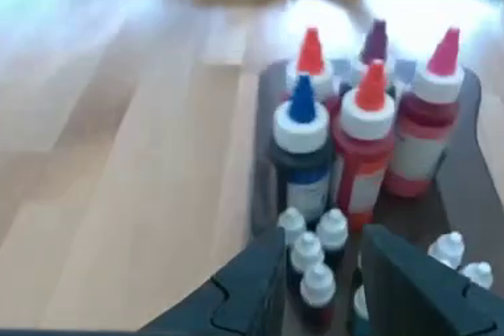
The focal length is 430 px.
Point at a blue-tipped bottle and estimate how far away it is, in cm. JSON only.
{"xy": [300, 144], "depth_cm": 22.0}
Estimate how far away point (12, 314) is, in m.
0.246
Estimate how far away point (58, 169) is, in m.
0.324
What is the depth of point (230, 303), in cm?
6.6
